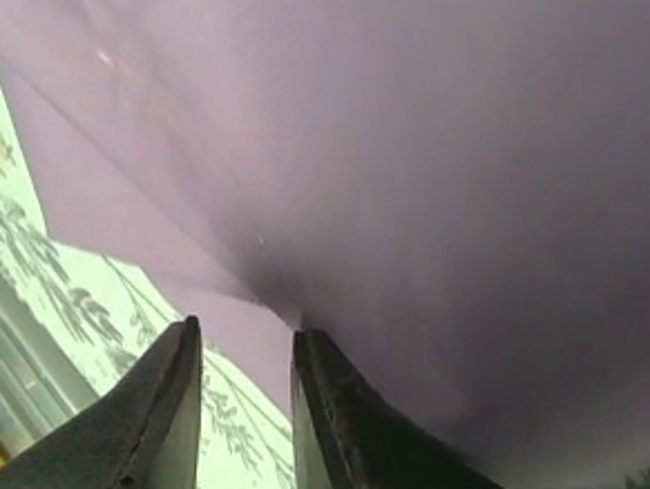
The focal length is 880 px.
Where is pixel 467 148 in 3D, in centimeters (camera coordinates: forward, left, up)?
(11.6, -1.8, 1.2)

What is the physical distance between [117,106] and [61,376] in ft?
0.523

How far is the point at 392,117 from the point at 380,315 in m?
0.036

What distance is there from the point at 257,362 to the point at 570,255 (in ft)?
0.282

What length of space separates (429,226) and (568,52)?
3.7 centimetres

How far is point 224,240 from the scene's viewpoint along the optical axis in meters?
0.169

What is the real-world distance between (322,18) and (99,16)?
0.201 feet

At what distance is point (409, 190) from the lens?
128 mm

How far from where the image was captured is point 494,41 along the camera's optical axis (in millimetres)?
105

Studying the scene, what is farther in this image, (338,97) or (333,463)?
(338,97)

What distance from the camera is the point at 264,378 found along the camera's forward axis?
0.597 ft

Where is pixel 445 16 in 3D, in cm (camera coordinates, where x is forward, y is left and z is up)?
(10.9, -1.5, 2.8)

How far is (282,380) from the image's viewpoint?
0.176 m

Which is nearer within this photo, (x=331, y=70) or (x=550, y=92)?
(x=550, y=92)

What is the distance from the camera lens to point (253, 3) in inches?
5.31

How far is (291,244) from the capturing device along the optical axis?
15.5 cm

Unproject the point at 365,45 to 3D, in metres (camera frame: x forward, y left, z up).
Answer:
(0.121, -0.005, 0.027)

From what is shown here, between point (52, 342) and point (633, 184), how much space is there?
239 mm

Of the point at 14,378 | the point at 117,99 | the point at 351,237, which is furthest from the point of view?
the point at 14,378

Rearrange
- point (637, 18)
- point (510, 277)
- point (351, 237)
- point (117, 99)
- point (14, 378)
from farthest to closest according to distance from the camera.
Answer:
point (14, 378)
point (117, 99)
point (351, 237)
point (510, 277)
point (637, 18)

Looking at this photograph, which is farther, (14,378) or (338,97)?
(14,378)

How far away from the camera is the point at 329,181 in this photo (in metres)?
0.140

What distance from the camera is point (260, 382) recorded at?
18.4 centimetres
